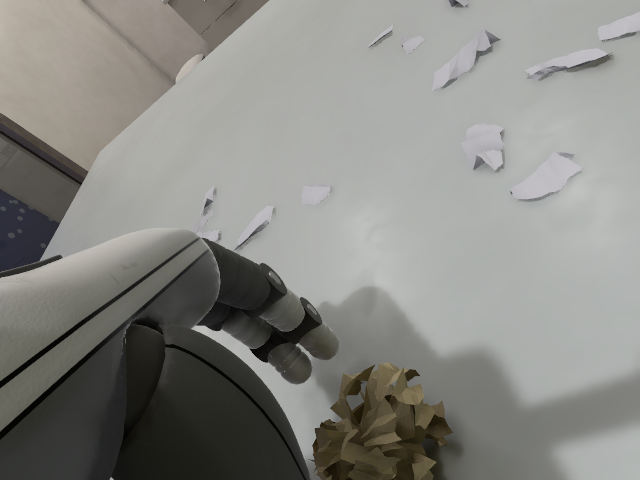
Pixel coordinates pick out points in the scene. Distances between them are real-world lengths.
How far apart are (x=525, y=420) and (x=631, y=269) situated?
0.067 m

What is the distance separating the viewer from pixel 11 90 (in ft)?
6.948

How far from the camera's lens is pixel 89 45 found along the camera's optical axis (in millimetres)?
2635

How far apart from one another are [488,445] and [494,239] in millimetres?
89

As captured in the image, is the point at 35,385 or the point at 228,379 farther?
the point at 228,379

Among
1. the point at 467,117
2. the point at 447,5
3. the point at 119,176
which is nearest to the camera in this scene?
the point at 467,117

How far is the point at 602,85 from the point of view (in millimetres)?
217

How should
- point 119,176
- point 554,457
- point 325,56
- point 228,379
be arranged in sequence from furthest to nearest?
point 119,176 > point 325,56 > point 554,457 > point 228,379

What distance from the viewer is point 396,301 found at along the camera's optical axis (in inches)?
8.90

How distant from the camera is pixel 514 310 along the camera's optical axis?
184 mm

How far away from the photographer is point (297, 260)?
299mm

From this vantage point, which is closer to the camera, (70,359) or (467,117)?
(70,359)

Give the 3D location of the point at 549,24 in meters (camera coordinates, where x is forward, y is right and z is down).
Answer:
(0.266, 0.134, -0.126)

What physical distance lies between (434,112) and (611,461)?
0.214 meters

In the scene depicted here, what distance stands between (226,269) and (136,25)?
10.544 ft

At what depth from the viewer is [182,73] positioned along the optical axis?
9.030 feet

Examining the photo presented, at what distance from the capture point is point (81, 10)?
8.854ft

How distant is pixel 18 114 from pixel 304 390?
2414 millimetres

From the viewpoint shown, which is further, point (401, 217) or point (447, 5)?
point (447, 5)

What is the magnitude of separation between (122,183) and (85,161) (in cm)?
183.2

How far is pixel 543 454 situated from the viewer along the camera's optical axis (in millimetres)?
150

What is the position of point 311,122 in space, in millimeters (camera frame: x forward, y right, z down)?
(397, -7, -103)

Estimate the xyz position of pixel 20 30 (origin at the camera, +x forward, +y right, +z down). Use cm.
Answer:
(229.3, -151.4, -105.9)
